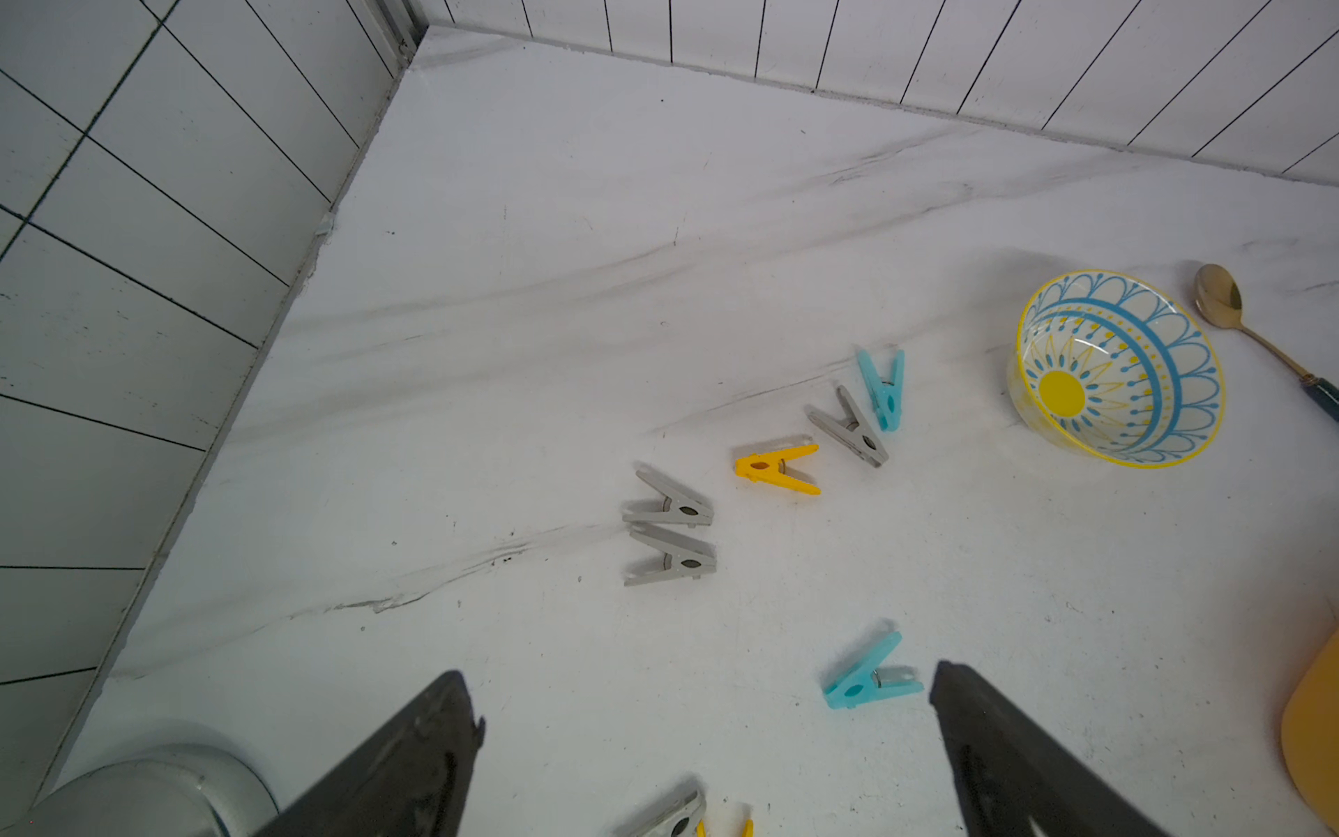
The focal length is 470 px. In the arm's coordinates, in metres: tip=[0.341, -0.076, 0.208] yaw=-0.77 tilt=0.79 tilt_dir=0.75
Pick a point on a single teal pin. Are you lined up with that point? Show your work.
Single teal pin: pixel (865, 674)
Going straight down, the gripper lands at: (672, 619)
Error right in the picture: about 0.109 m
Error up in the picture: about -0.026 m
Picture right, in the arm's axes = (cos(yaw), sin(yaw)) = (cos(-0.77), sin(-0.77)) = (0.718, -0.696)
Picture up, in the arm's axes = (-sin(yaw), cos(yaw)) = (0.696, 0.718)
Move = error right * picture right + error up * picture up = 0.109 * (0.718, -0.696) + (-0.026) * (0.696, 0.718) = (0.060, -0.095) m
New position = tip + move = (0.341, -0.076) + (0.060, -0.095) = (0.401, -0.171) m
Distance to move = sqrt(0.060^2 + (-0.095)^2) = 0.112 m
Lined up (within 0.02 m)? 0.112 >= 0.02, so no
